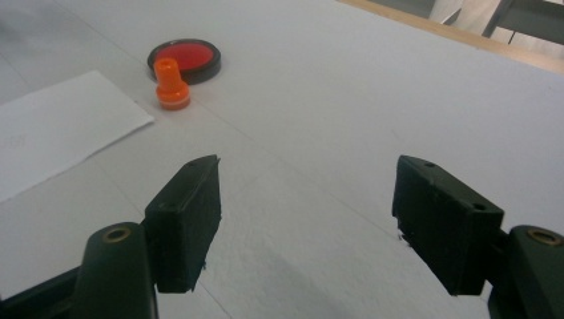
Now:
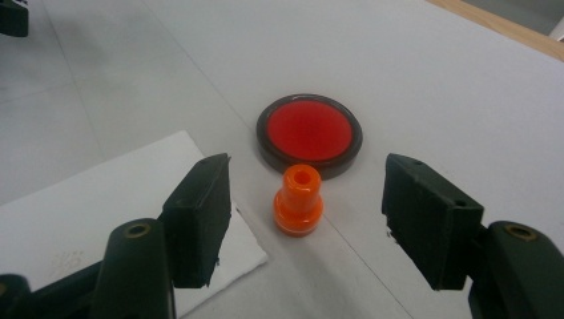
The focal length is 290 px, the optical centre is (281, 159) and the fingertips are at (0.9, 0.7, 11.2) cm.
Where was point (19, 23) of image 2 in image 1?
out of view
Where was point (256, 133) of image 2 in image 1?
[147, 64]
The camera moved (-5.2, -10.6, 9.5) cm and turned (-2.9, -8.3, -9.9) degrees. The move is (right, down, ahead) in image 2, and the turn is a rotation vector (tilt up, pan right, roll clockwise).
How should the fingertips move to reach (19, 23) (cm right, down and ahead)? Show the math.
In image 1: out of view, so can't triangulate
Depth: about 17.6 cm
Right of the camera = (x - centre x) * depth / focal length = (19 - 281) * 17.6 / 290 = -15.9 cm
Down from the camera = (y - centre y) * depth / focal length = (23 - 159) * 17.6 / 290 = -8.3 cm
From the fingertips = (right, down, depth) - fingertips = (-15.9, -8.3, 17.6) - (0.9, 0.7, 11.2) = (-16.8, -9.0, 6.4) cm
Between the fingers? no
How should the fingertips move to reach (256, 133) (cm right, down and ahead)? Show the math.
In image 1: (147, 64)
Lens distortion: small
With the camera's turn undone = (147, 64) rotated by (2.9, 8.3, 9.9) degrees = (211, 35)
Parallax in y = 35 - 133 = -98 px
Pixels from centre = 35 - 159 = -124 px
Depth = (focal length * move down - pixels from centre * move ahead) / parallax = (290 * (-10.6) - (-124) * 9.5) / (-98) = (-3074 - (-1178)) / (-98) = -1896 / (-98) = 19.3 cm
Right of the camera = (x - centre x) * depth / focal length = (256 - 281) * 19.3 / 290 = -1.7 cm
Down from the camera = (y - centre y) * depth / focal length = (133 - 159) * 19.3 / 290 = -1.7 cm
From the fingertips = (right, down, depth) - fingertips = (-1.7, -1.7, 19.3) - (0.9, 0.7, 11.2) = (-2.6, -2.4, 8.1) cm
Between the fingers? no
